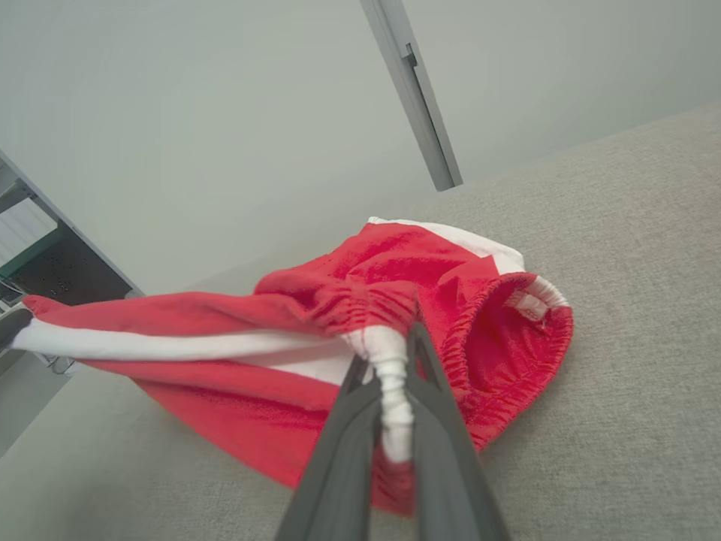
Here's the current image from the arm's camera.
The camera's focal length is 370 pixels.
**Question:** Check whether the distance from the camera to the garment at (432, 256) exceeds 10 cm.
**Answer:** Yes.

**Question:** Report the depth value at pixel (484, 49). [cm]
**Answer:** Looks like 60.7 cm.

**Question:** what depth is pixel (137, 194) at
[cm]
**Answer:** The depth is 99.3 cm.

**Question:** Say the depth of pixel (39, 110). [cm]
**Answer:** Pixel (39, 110) sits about 90.9 cm away.

